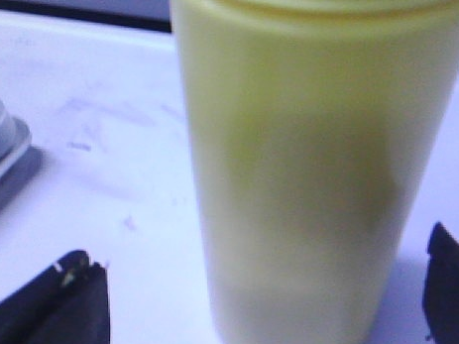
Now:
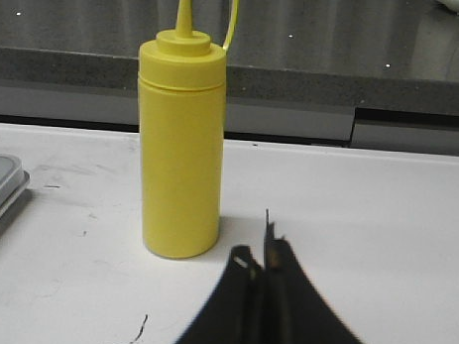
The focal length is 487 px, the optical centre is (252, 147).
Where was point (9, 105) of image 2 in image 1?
out of view
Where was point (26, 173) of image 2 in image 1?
[22, 126]
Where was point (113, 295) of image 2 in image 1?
out of view
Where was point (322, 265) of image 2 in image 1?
out of view
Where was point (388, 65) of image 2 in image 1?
out of view
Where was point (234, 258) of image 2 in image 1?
on the gripper
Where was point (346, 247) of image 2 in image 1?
out of view
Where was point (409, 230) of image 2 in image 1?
out of view
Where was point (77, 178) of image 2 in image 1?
[125, 132]
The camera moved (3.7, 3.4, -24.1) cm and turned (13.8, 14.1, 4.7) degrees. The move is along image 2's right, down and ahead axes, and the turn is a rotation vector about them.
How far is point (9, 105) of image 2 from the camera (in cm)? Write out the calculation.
In image 1: out of view, so can't triangulate
Depth by eye ~ 58.9 cm
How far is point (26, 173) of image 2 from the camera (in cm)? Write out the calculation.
In image 1: (22, 126)
Lens distortion: small
Without the rotation = (22, 126) rotated by (-13.8, -14.1, -4.7) degrees = (-153, 280)
Shift in x = -153 - 26 = -179 px
Pixels from centre = -153 - 252 = -405 px
Depth = (focal length * move right - pixels from centre * move ahead) / shift = (487 * 3.7 - (-405) * (-24.1)) / (-179) = (1801.9 - 9760.5) / (-179) = -7958.6 / (-179) = 44.5 cm
